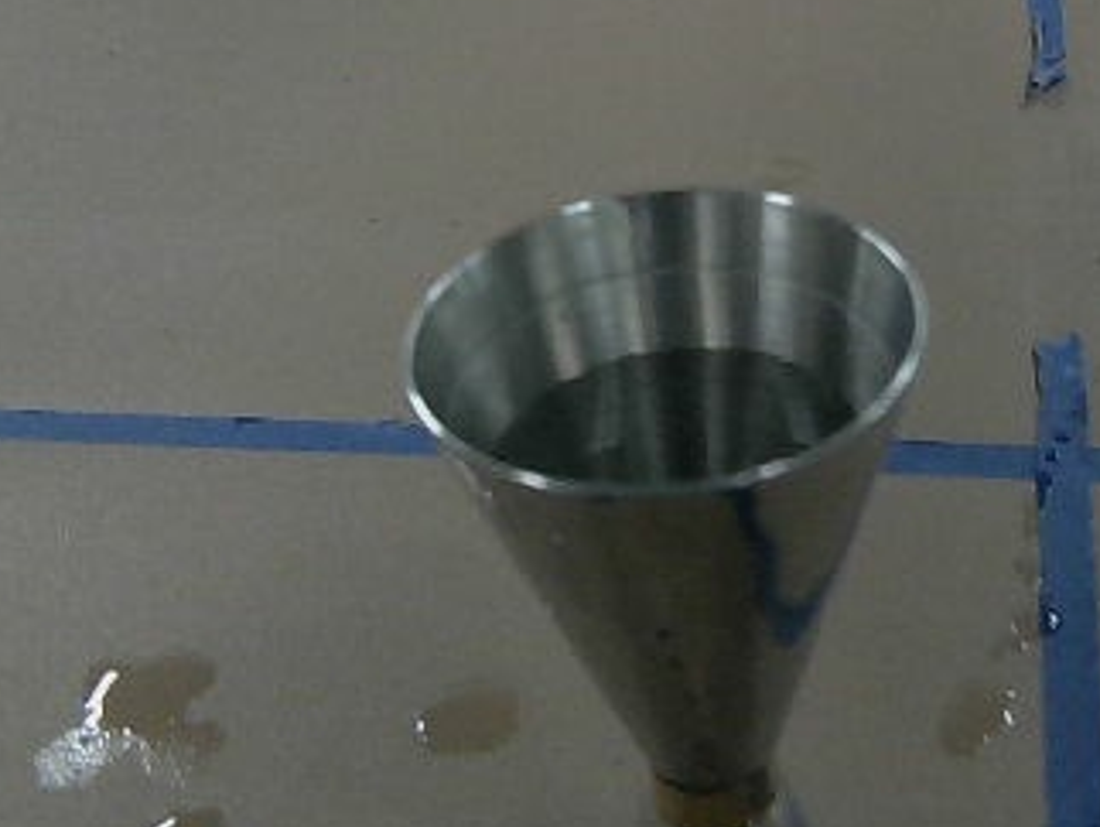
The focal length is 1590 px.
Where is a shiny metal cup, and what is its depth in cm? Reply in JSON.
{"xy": [664, 377], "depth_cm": 16.7}
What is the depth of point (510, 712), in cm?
26.1
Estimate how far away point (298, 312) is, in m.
0.36
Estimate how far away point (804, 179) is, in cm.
39.8
